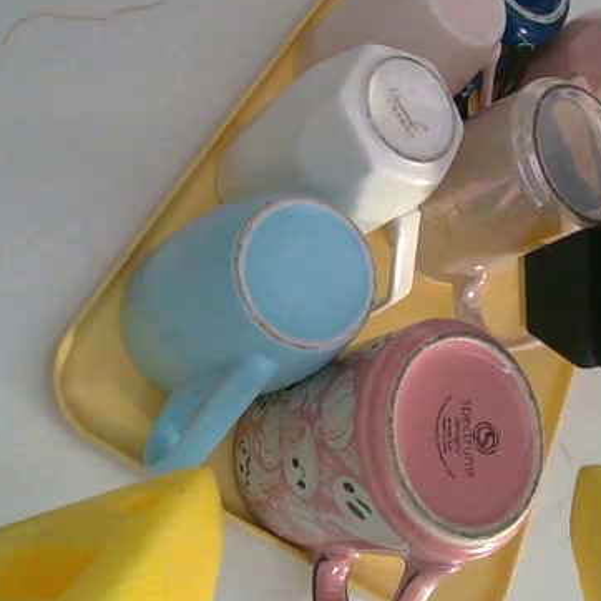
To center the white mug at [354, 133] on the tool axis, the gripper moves 1.5 centimetres to the left and 0.5 centimetres up.
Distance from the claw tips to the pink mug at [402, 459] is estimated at 12.8 centimetres.
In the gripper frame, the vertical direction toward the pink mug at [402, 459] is down.
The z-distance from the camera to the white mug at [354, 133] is 25.4 centimetres.
